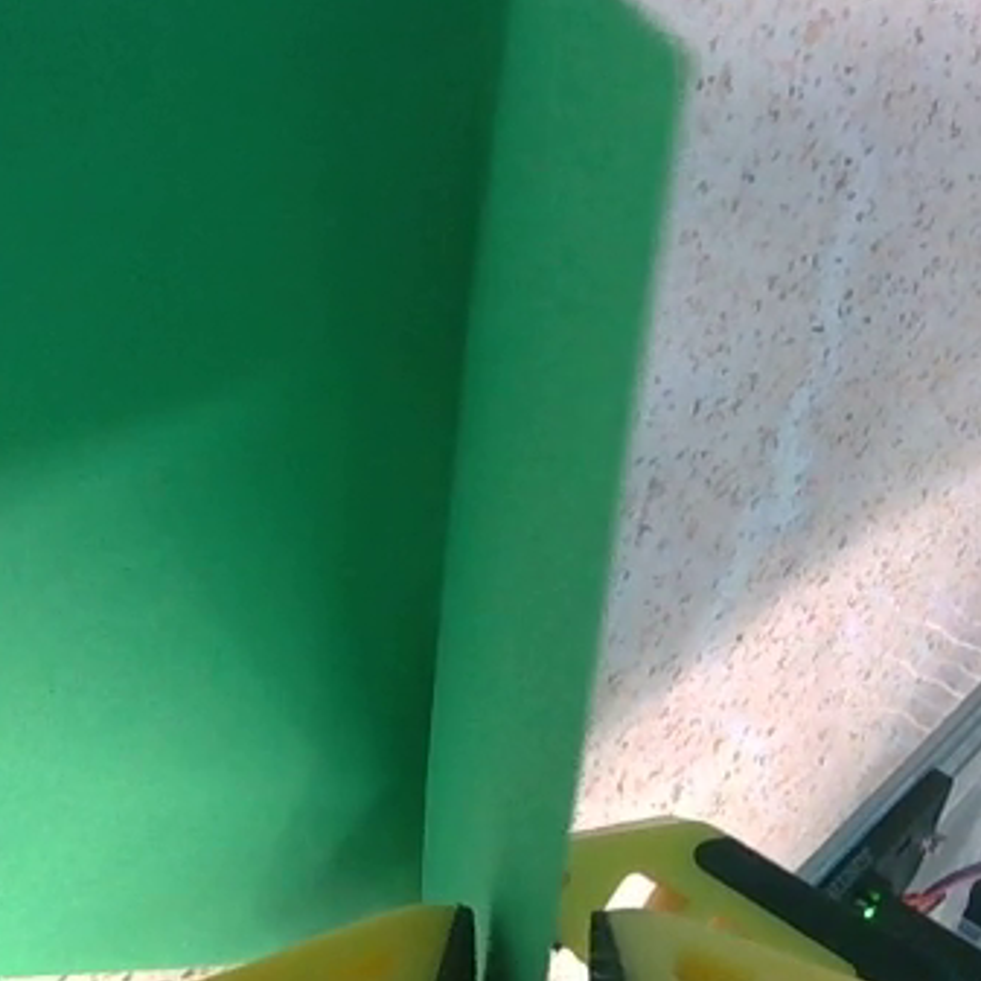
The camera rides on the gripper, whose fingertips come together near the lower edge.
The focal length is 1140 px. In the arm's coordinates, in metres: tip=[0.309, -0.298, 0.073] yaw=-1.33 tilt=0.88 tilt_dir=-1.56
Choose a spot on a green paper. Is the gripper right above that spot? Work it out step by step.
Green paper: pixel (21, 426)
Where the gripper would land: (126, 647)
Error right in the picture ≈ -0.004 m
Error up in the picture ≈ 0.030 m
Picture right, in the arm's axes = (cos(yaw), sin(yaw)) = (cos(-1.33), sin(-1.33)) = (0.238, -0.971)
Picture up, in the arm's axes = (-sin(yaw), cos(yaw)) = (0.971, 0.238)
Move = error right × picture right + error up × picture up = -0.004 × (0.238, -0.971) + 0.030 × (0.971, 0.238) = (0.028, 0.011) m
Goal = tip + move = (0.309, -0.298) + (0.028, 0.011) = (0.337, -0.287) m
Distance to move = √(0.028² + 0.011²) = 0.030 m
Lined up (within 0.02 m)? 0.030 ≥ 0.02, so no
